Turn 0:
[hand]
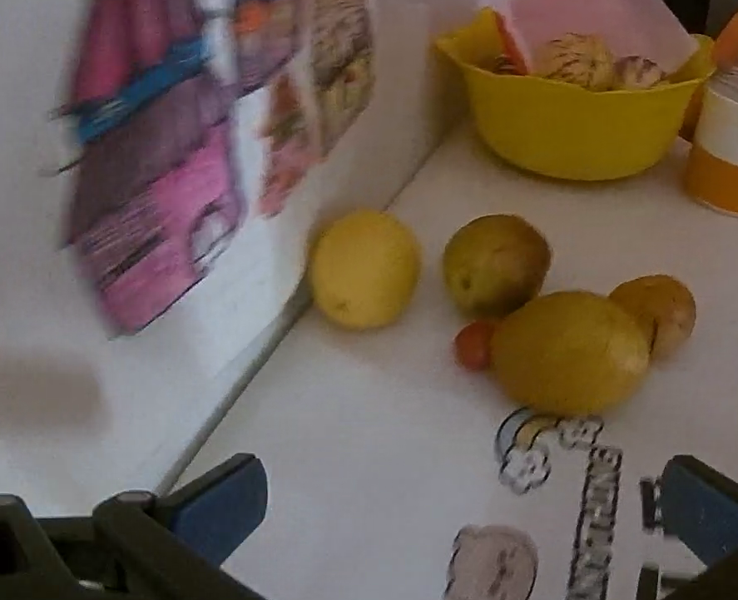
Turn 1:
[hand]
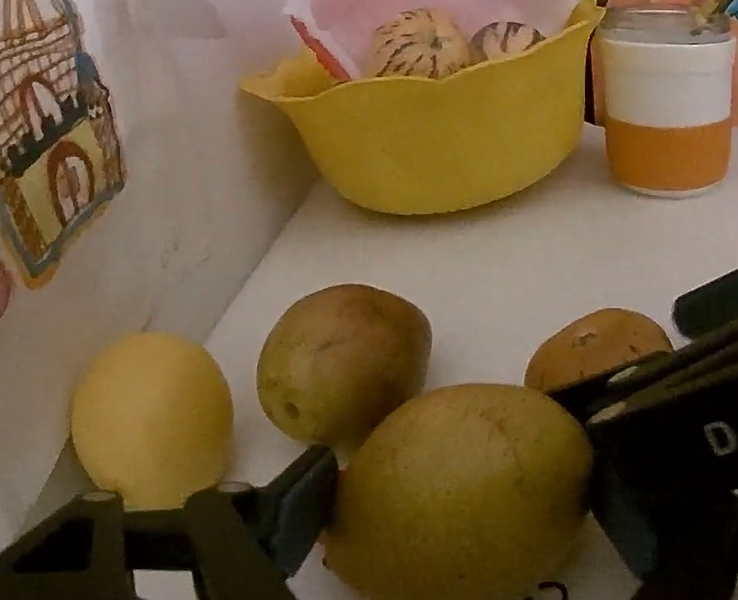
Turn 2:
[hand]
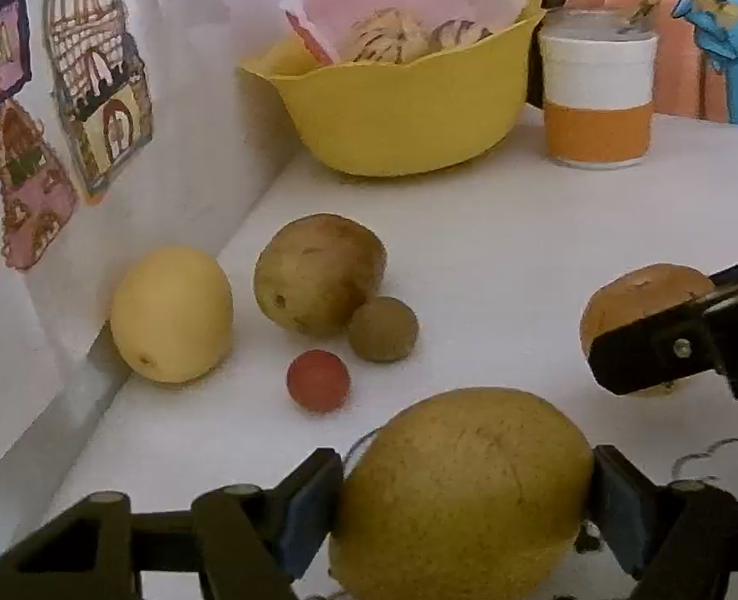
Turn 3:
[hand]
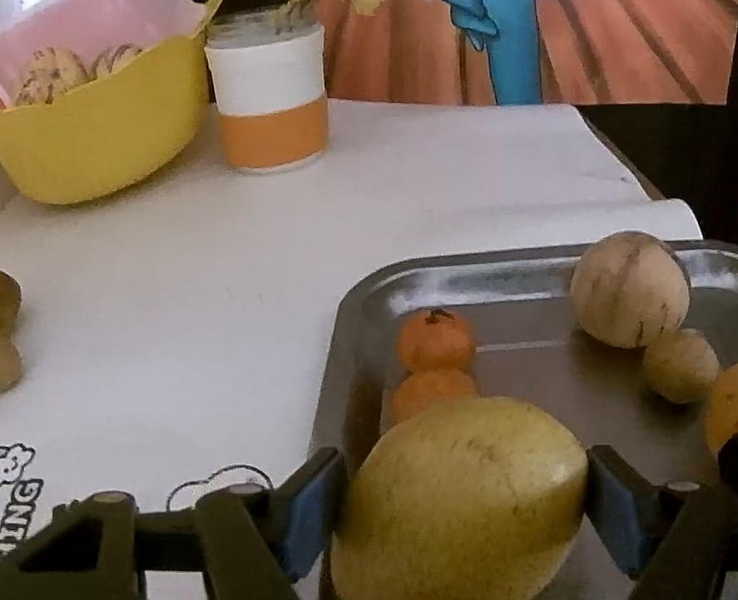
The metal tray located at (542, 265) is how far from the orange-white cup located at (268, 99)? approx. 22.0 cm
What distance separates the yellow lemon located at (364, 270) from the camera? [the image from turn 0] approx. 29.3 cm
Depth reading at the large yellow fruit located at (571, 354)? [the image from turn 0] approx. 24.2 cm
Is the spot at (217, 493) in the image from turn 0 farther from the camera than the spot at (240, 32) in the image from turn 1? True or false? false
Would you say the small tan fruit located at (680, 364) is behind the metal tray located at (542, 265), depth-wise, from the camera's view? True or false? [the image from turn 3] false
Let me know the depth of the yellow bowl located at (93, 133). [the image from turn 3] approx. 35.9 cm
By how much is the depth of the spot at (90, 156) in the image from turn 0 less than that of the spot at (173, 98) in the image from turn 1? 11.4 cm
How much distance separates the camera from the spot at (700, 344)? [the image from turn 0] approx. 30.0 cm
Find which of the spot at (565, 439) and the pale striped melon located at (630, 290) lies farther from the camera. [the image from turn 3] the pale striped melon located at (630, 290)
